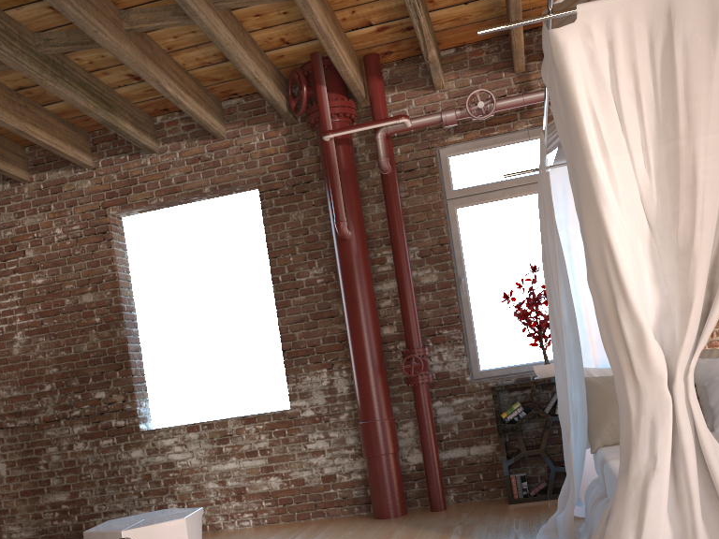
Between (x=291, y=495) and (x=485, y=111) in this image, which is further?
(x=291, y=495)

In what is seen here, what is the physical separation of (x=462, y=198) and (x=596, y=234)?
3.73 metres

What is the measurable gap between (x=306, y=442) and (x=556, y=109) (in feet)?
13.3

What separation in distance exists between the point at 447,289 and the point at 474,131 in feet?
3.89

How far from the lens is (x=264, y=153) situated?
6628 mm

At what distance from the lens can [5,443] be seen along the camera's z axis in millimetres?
6878

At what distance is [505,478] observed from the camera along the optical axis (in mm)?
5700

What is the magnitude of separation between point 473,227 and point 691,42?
3.75 m

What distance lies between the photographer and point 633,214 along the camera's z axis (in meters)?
2.64

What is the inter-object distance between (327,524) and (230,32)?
11.3 feet

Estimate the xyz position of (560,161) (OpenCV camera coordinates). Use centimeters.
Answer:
(115, -62, 485)

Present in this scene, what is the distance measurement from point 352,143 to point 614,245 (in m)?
3.91

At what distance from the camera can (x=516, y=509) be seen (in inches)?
215

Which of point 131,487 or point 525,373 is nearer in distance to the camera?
point 525,373

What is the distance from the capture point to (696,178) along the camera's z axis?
2.55 m

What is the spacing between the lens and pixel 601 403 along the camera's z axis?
4.41 metres

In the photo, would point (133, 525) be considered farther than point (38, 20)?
No

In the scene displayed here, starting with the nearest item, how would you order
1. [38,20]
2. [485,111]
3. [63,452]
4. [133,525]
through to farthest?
[133,525]
[38,20]
[485,111]
[63,452]

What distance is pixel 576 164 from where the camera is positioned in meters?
2.71

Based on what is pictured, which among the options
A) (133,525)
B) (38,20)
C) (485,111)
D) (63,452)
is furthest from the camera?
(63,452)

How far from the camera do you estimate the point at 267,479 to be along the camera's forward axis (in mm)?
6367

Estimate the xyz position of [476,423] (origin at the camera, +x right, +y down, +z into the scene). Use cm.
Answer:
(88, 115, 607)

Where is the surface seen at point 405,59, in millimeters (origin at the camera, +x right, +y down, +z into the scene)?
(342, -1571, 6459)
